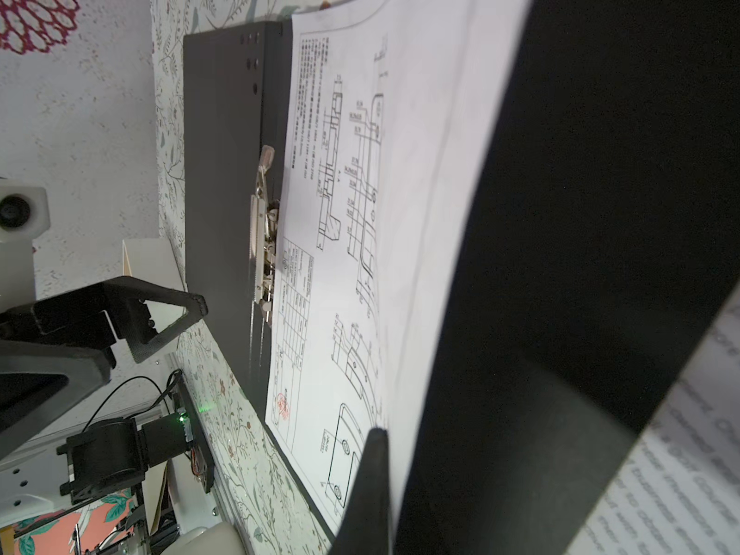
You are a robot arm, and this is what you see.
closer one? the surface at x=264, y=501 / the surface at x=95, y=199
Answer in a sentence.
The surface at x=264, y=501 is in front.
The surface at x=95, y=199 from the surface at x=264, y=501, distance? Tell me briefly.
Close to 577 mm.
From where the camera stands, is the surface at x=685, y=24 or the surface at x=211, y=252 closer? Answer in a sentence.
It's the surface at x=685, y=24.
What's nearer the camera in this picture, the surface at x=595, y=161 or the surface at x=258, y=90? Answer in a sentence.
The closer one is the surface at x=595, y=161.
